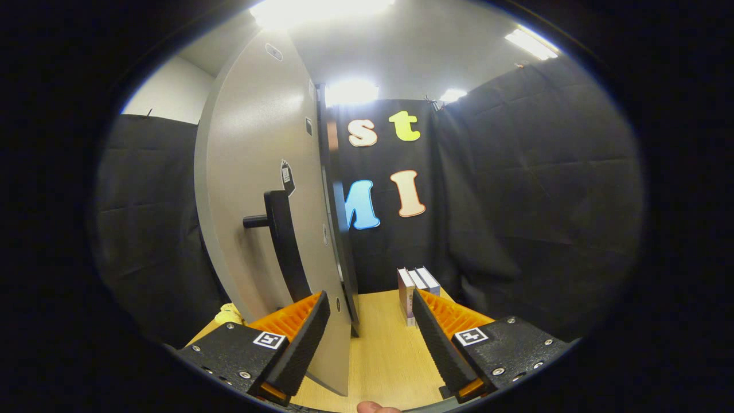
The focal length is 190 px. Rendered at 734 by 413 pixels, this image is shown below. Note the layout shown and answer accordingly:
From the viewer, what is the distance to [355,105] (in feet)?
3.360

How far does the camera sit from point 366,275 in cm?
102.7

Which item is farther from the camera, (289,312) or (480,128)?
(480,128)

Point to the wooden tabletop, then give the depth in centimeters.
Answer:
[381,350], 44.7 centimeters

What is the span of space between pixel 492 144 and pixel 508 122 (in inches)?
6.28

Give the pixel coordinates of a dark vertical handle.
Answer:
[284, 246]

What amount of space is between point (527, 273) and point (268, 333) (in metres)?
0.900

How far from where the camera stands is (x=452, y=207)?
0.978 m

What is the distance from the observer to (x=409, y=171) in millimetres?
1028

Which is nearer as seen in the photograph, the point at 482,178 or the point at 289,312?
the point at 289,312

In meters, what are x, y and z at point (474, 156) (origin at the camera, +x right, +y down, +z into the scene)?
(0.516, -0.334, 0.810)

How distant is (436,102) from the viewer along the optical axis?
1024 millimetres

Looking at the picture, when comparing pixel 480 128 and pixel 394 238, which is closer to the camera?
pixel 480 128

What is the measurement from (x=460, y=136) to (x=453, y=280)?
3.125ft

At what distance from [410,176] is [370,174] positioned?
230mm

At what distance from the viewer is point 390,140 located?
1029mm

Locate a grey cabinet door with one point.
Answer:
[252, 189]

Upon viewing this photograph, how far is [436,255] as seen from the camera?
1.024m

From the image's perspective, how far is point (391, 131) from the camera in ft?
3.378

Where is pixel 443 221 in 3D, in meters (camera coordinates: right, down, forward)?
(0.410, 0.051, 1.027)
